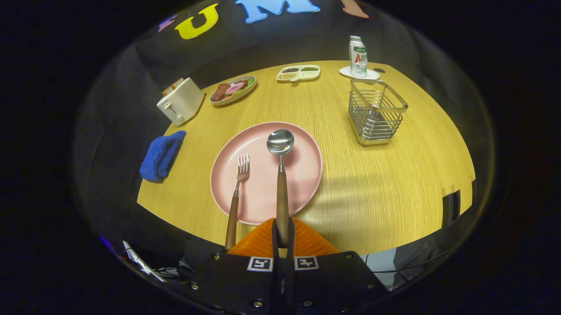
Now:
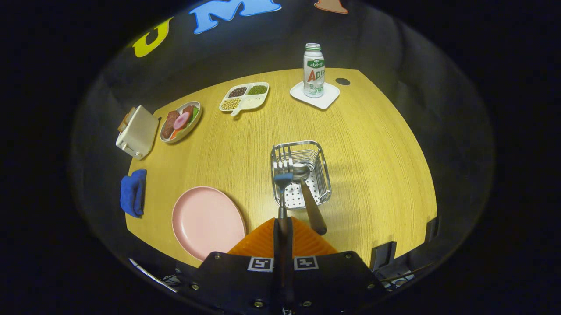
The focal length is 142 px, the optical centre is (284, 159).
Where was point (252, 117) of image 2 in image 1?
[310, 84]
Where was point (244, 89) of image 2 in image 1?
[296, 69]
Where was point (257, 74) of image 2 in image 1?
[305, 62]
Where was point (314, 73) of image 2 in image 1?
[359, 56]
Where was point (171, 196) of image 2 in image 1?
[215, 146]
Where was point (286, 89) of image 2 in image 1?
[335, 70]
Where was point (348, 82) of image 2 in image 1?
[383, 71]
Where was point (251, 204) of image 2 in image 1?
[323, 141]
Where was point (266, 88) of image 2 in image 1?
[317, 68]
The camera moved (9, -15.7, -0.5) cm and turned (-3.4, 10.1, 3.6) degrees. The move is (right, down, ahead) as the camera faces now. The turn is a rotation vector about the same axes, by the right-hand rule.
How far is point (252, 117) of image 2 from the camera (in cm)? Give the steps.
Same point in image 1: (310, 84)
Lens distortion: too large to triangulate
Depth: about 37.8 cm
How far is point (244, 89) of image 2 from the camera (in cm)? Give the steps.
Same point in image 1: (296, 69)
Lens distortion: too large to triangulate
Depth: about 42.6 cm
